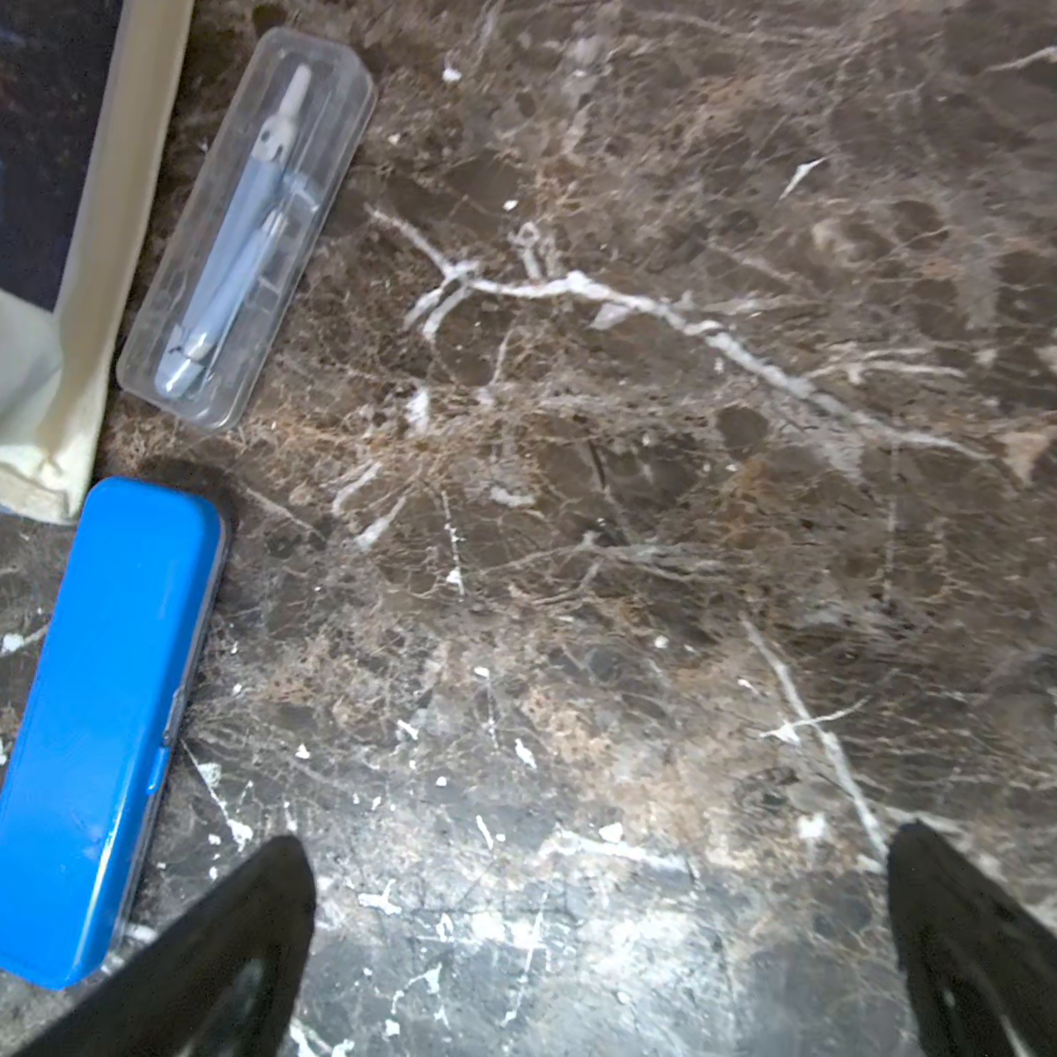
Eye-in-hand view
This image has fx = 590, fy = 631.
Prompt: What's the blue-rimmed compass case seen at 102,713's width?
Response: About 53 millimeters, judging by the image.

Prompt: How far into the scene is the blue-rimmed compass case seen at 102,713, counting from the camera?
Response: Depth: 200 millimeters.

